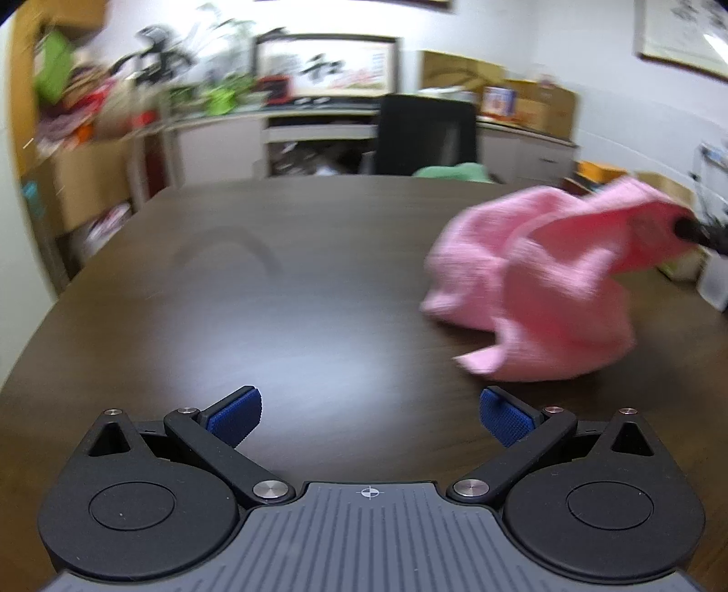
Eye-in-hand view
depth at pixel 159,209	42 centimetres
nearer the camera, pixel 568,58 or pixel 311,289	Pixel 311,289
camera range to pixel 158,112	124 centimetres
